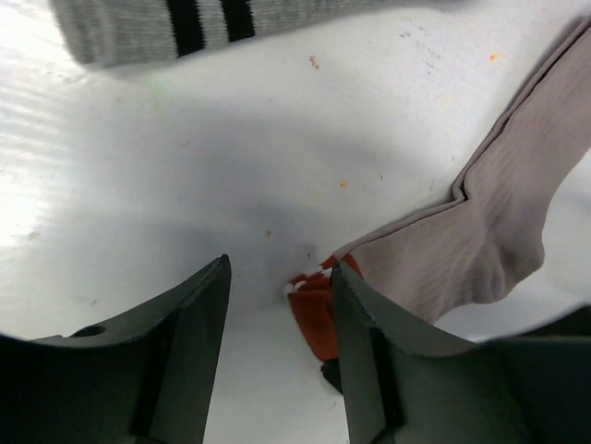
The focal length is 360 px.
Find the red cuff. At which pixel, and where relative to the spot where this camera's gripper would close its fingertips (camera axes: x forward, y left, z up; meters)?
(314, 314), offset (0.027, -0.016, -0.027)

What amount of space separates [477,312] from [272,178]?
18.6 cm

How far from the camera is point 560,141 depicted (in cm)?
23.4

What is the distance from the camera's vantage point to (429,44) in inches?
6.77

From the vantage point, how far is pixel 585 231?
0.926 ft

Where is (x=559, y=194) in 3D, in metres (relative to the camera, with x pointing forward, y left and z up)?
(0.253, -0.188, 0.021)

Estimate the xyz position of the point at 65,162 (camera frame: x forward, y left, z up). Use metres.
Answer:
(0.124, 0.079, 0.021)

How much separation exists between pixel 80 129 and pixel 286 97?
3.07 inches

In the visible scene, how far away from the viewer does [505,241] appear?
238 mm

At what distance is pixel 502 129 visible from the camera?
209 mm

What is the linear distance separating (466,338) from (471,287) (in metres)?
0.05

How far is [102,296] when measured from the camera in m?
0.14

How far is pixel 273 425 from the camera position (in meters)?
0.20

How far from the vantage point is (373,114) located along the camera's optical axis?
170 millimetres

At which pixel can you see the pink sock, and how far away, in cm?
(480, 240), 22.6 cm

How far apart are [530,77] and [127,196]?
0.23 meters

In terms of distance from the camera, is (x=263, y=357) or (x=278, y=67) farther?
(x=263, y=357)

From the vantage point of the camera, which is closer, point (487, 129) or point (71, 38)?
point (71, 38)

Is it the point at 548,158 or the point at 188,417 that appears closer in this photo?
the point at 188,417
